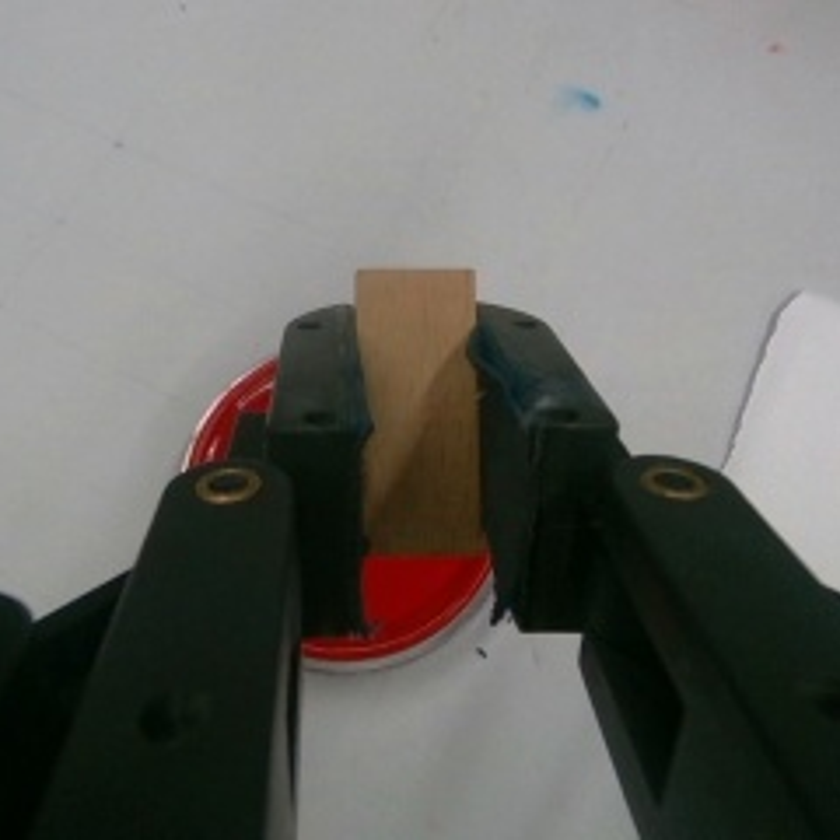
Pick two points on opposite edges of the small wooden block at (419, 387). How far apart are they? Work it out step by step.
True span ≈ 3.8 cm
Edge pixels: (414, 272), (427, 551)
Span in pixels = √((427 - 414)² + (551 - 272)²) = 279 px
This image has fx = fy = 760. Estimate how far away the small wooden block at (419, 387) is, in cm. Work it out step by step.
Distance from the camera = focal length · true span / span in pixels = 760 · 3.8 / 279 = 10.4 cm
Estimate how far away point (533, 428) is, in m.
0.082
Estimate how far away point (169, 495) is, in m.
0.075
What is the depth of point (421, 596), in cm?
16.9
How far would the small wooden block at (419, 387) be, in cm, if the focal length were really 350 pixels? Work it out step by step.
Distance from the camera = focal length · true span / span in pixels = 350 · 3.8 / 279 = 4.8 cm
